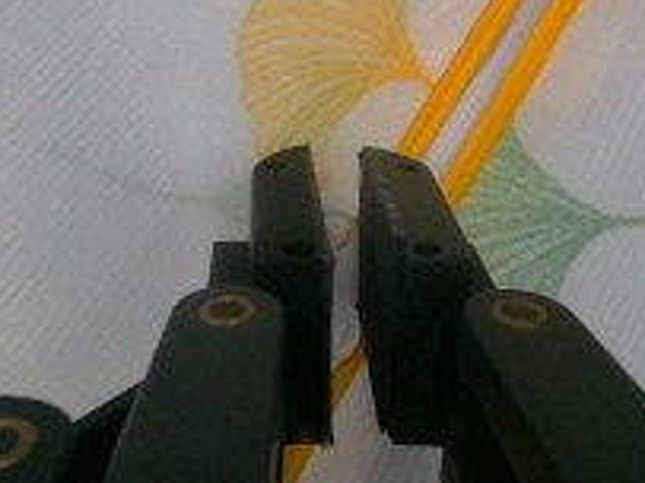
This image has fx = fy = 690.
Input: Estimate depth: pixel x=163, y=214. (Unit: millimetres) No need to be exact. Digits only.
Output: 112
Input: I want to know how far pixel x=497, y=379 is from the camera. (Unit: millimetres) No need to be exact. Digits only.
Output: 64
Input: how far between pixel x=319, y=46 and pixel x=497, y=379
(Unit: millimetres) No need to be exact. Digits only.
Output: 74
Input: From where this photo was taken, how far away is pixel x=494, y=109, in millimetres? No need to be exact. Digits only.
Output: 118
Input: What distance is there between pixel x=420, y=58 and pixel x=335, y=4, in millimetres? No need to be exact. Digits only.
Output: 18
Input: Checking: how far is pixel x=538, y=68 from my camera right now, in millimetres? No need to be exact. Digits only.
Output: 120
Input: What's the range from the camera to pixel x=335, y=4, in millimetres? No need to be exact. Digits only.
Output: 121
Input: how far is it pixel x=163, y=214 to pixel x=538, y=68
(Unit: millimetres) No need to be exact. Digits only.
Output: 69
